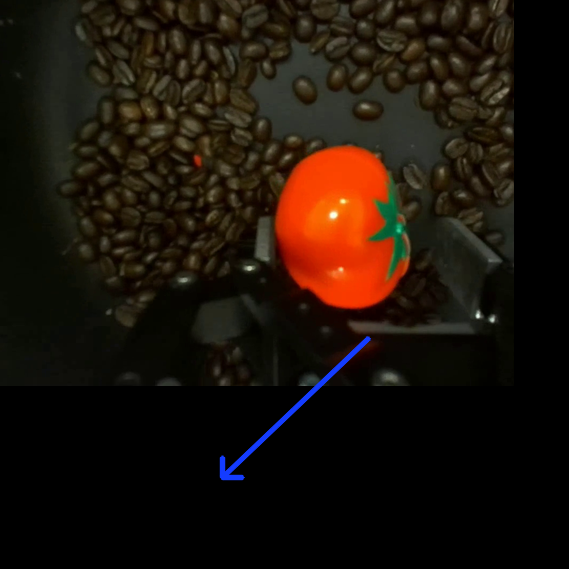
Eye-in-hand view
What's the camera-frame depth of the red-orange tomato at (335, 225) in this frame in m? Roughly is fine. 0.13 metres
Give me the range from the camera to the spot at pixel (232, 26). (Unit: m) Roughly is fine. 0.16 metres
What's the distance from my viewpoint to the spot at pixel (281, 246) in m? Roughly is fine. 0.15 metres
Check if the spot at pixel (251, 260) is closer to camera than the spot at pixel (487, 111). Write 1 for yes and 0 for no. 1
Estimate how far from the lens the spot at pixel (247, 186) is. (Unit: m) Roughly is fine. 0.18 metres
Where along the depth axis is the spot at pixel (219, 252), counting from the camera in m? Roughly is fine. 0.18 metres
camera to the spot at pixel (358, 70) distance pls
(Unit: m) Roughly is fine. 0.16 metres
